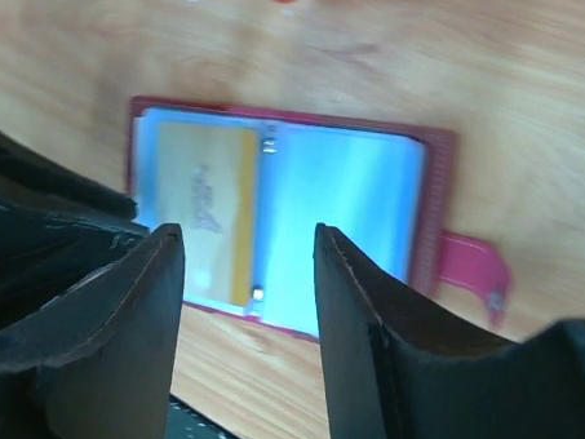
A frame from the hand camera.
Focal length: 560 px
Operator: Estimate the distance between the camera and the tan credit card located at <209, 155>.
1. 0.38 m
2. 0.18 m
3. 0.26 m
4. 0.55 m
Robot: 3.
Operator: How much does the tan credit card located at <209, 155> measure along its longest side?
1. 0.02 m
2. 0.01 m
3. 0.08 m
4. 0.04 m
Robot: 3.
